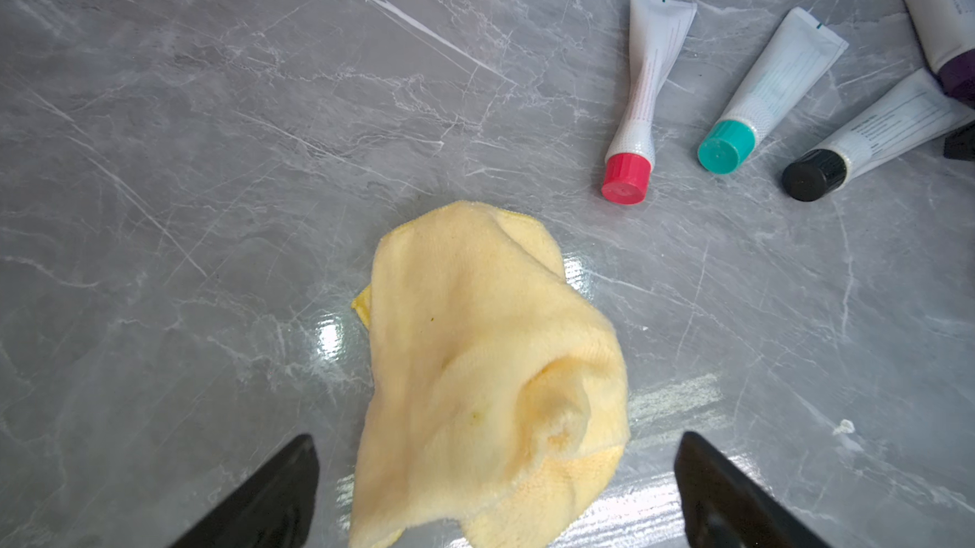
Is the robot's tool lined up with the crumpled yellow cloth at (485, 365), allowing 2 centimeters of error?
No.

What distance separates the crumpled yellow cloth from the camera?
Relative to the camera, the crumpled yellow cloth sits at a depth of 17.1 centimeters.

